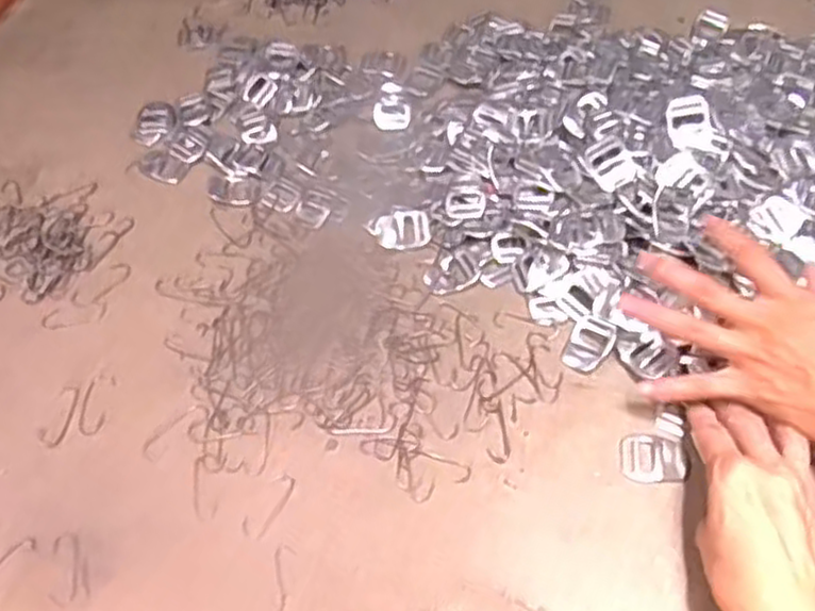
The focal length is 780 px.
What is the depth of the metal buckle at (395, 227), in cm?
57.4
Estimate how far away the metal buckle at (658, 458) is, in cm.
47.4
